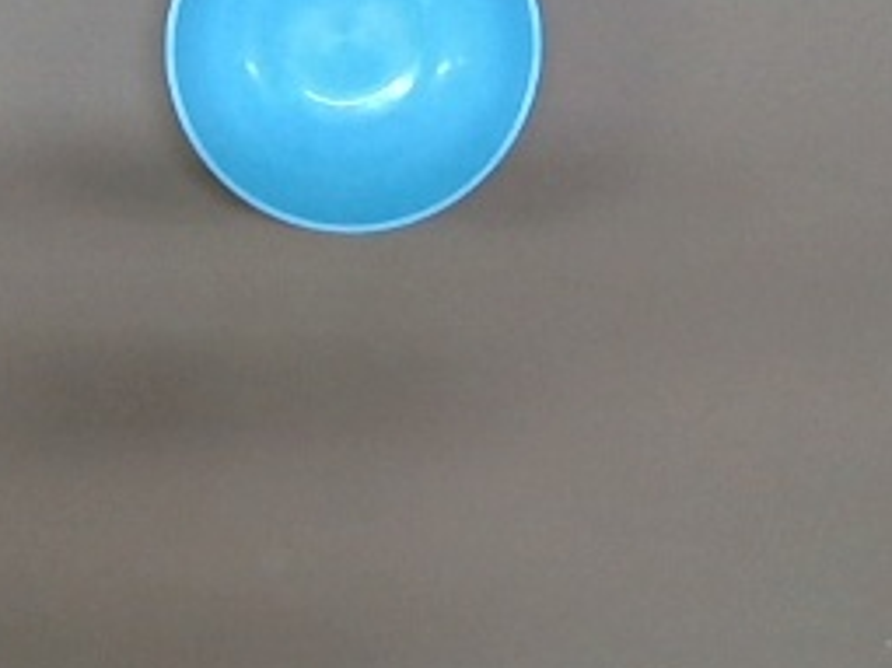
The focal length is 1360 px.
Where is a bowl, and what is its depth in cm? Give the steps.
Location: (355, 12)
Opposite edges: (166, 47), (540, 47)
Size in the image = 540 - 166 = 374 px
Real size ≈ 13.5 cm
Depth = focal length * real size / size in the image = 1360 * 13.5 / 374 = 49.1 cm
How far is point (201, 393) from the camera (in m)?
0.569
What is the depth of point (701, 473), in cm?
58.9
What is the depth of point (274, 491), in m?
0.580
